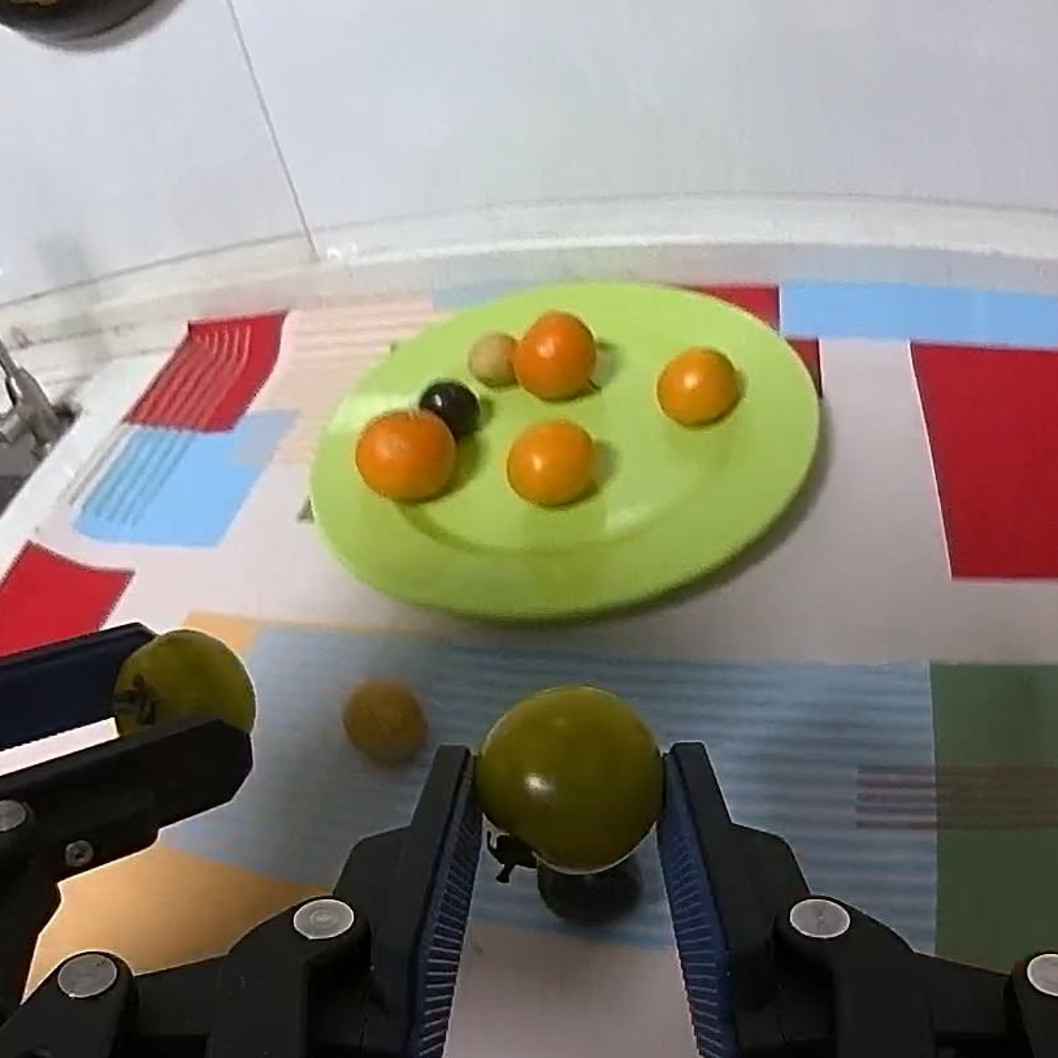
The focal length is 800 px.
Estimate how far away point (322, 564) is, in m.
0.325
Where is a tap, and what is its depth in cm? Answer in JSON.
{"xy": [25, 412], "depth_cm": 45.6}
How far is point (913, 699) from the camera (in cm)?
23.8
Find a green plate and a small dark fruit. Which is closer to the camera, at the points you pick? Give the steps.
Green plate: at (683, 499), depth ≈ 30.5 cm
Small dark fruit: at (451, 400), depth ≈ 34.6 cm
Comparison: 30.5 < 34.6
Closer: green plate
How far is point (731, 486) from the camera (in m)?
0.298
